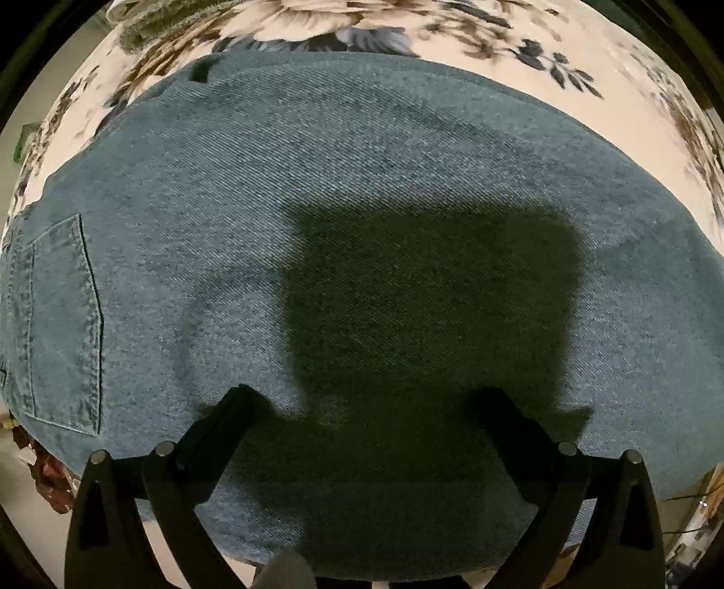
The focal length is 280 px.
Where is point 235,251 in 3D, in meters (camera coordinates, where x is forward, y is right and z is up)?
(0.089, -0.045, 0.020)

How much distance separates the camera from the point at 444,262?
0.09m

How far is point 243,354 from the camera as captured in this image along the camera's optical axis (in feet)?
0.30

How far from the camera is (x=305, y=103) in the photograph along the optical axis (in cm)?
8.7

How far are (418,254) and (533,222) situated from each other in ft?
0.15

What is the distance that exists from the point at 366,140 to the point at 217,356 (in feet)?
0.31

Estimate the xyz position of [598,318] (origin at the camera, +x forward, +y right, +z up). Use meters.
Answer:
(0.083, 0.094, -0.004)

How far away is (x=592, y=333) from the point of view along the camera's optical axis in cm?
8.3

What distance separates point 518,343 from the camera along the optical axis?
0.278ft

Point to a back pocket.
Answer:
[63,317]

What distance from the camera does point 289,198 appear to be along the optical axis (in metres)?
0.09

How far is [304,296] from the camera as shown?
8.9cm

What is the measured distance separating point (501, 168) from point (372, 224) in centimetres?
5.2

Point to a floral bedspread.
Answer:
(520, 59)

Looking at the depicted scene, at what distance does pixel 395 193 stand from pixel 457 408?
0.08 metres

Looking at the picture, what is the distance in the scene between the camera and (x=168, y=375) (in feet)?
0.30
